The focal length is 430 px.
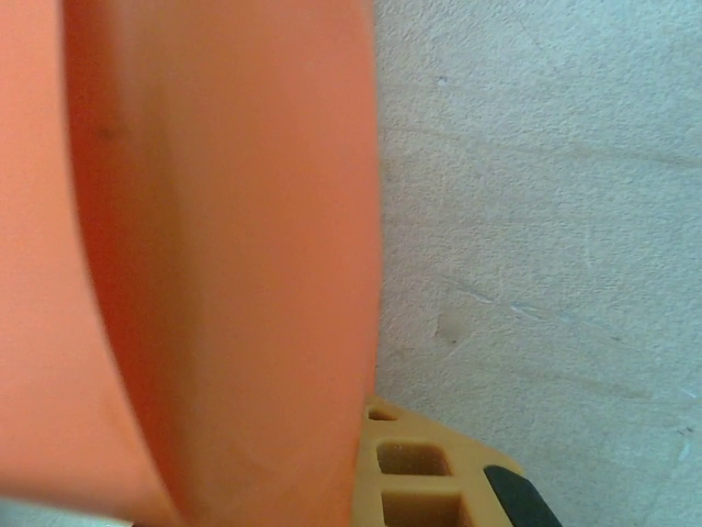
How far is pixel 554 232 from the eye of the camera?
0.08 meters

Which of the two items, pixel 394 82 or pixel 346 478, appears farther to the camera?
pixel 394 82

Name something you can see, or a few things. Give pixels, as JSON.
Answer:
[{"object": "paper", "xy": [197, 243]}]

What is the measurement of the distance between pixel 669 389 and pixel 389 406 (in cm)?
5.3

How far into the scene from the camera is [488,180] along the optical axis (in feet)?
0.28

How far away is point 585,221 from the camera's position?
0.270 ft

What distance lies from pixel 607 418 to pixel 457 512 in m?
0.04

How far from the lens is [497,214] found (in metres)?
0.09

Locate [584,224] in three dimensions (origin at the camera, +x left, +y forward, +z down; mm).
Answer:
(-45, 83, -7)

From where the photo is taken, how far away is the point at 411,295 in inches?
3.67

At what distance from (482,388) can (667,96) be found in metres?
0.07

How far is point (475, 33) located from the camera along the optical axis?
0.276ft

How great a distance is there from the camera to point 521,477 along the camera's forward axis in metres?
0.06

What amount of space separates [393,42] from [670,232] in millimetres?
65

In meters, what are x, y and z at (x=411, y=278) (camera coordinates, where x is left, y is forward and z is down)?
(-0.014, 0.093, 0.004)

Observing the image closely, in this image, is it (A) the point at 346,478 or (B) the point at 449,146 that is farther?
(B) the point at 449,146

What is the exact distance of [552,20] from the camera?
0.263 feet

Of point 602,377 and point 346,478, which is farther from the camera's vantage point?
point 602,377
